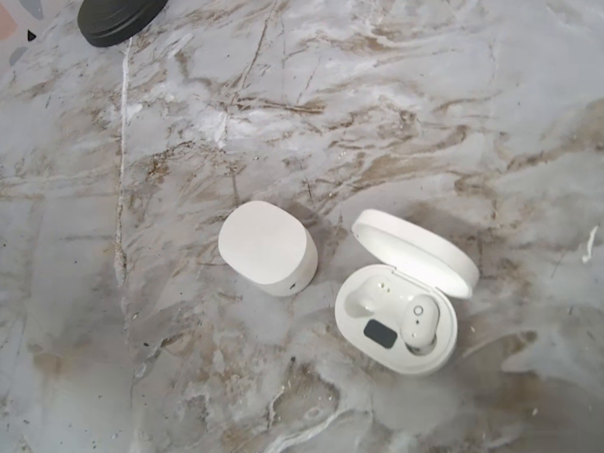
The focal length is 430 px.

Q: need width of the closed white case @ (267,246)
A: 1.6 inches.
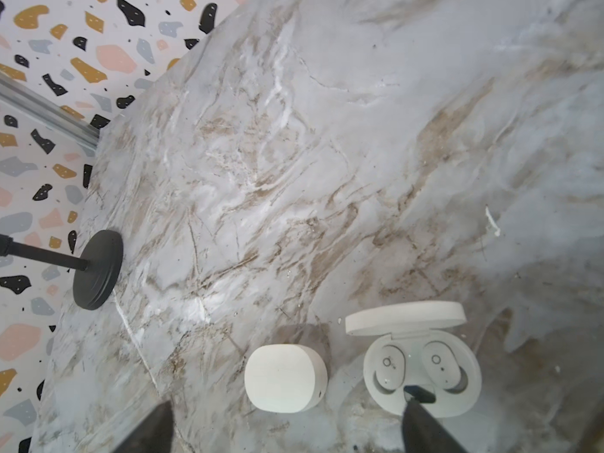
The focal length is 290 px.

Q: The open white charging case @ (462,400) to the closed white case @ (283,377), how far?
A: 4.0 inches.
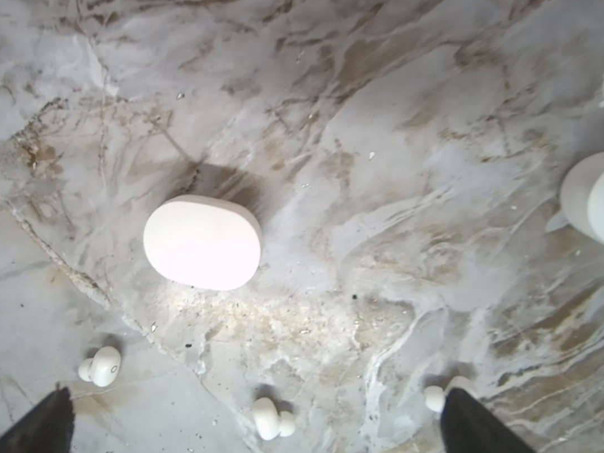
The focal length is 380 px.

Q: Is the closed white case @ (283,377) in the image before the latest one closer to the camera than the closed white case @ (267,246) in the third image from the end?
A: Yes.
